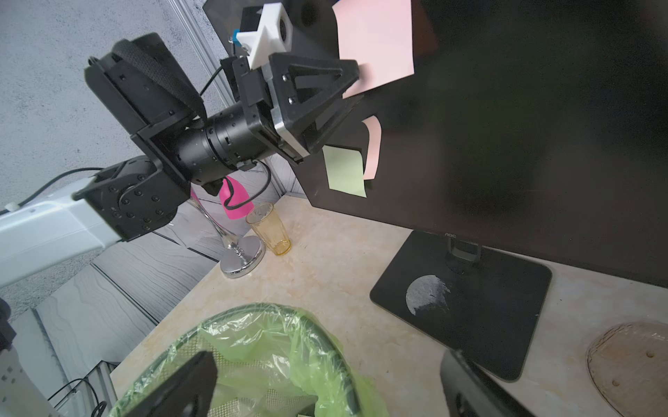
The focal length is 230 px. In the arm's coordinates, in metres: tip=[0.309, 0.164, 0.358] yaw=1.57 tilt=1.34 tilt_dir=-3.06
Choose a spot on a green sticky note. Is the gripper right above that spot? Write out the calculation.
Green sticky note: at (344, 167)
Where the gripper would land: below the image
Offset right in the image ≈ -0.007 m
Offset up in the image ≈ 0.278 m
Image right, in the arm's axes = (cos(yaw), sin(yaw)) = (cos(1.57), sin(1.57)) = (0.001, 1.000)
Image up, in the arm's axes = (-sin(yaw), cos(yaw)) = (-1.000, 0.001)
Move = offset right × image right + offset up × image up = -0.007 × (0.001, 1.000) + 0.278 × (-1.000, 0.001) = (-0.278, -0.007) m
Goal = tip + move = (0.309, 0.164) + (-0.278, -0.007) = (0.031, 0.157) m
Distance to move = √((-0.278)² + (-0.007)²) = 0.278 m
Lined up (within 0.02 m)? 0.278 ≥ 0.02, so no
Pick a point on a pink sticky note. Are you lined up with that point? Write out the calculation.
Pink sticky note: at (374, 23)
Where the gripper would land: below the image
Offset right in the image ≈ 0.063 m
Offset up in the image ≈ 0.213 m
Image right, in the arm's axes = (cos(yaw), sin(yaw)) = (cos(1.57), sin(1.57)) = (0.001, 1.000)
Image up, in the arm's axes = (-sin(yaw), cos(yaw)) = (-1.000, 0.001)
Move = offset right × image right + offset up × image up = 0.063 × (0.001, 1.000) + 0.213 × (-1.000, 0.001) = (-0.213, 0.063) m
Goal = tip + move = (0.309, 0.164) + (-0.213, 0.063) = (0.096, 0.227) m
Distance to move = √((-0.213)² + 0.063²) = 0.222 m
Lined up (within 0.02 m)? 0.222 ≥ 0.02, so no
